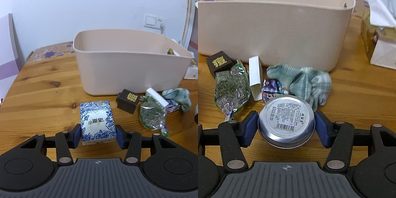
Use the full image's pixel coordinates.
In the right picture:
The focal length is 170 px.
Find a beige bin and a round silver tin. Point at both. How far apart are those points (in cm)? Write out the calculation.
Beige bin: at (266, 34), depth ≈ 22.0 cm
Round silver tin: at (286, 120), depth ≈ 12.8 cm
Offset in the image plane ≈ 9.4 cm
Depth offset = 22.0 - 12.8 = 9.2 cm
Total distance = √(offset in the image plane² + depth offset²) = √(9.4² + 9.2²) = 13.2 cm
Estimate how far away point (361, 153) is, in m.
0.175
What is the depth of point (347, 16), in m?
0.189
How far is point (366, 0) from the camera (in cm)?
60.4
